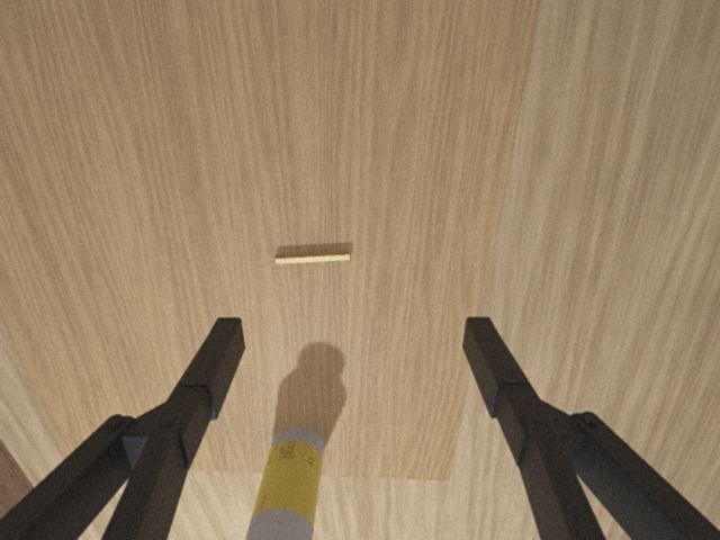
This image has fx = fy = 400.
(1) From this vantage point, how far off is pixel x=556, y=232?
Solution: 28.0 cm
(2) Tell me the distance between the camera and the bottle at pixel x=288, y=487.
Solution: 32.0 cm
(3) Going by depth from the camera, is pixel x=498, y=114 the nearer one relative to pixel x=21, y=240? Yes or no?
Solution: Yes
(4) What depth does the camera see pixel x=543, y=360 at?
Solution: 33.2 cm
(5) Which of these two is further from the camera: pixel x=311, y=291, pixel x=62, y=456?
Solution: Pixel x=62, y=456
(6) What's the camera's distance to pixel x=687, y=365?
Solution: 33.0 cm
